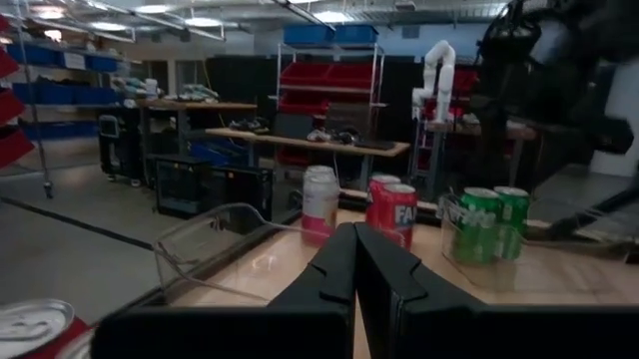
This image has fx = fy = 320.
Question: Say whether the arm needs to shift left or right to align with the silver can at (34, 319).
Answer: left

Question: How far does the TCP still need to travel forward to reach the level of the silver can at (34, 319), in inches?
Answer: about 2.1 in

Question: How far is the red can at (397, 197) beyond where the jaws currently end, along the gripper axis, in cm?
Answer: about 39.3 cm

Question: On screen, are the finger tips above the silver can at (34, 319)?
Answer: yes

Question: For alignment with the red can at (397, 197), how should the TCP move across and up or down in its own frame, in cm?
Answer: right 11.3 cm and down 14.9 cm

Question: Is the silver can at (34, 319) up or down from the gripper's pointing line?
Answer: down

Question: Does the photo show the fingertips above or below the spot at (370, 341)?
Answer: above

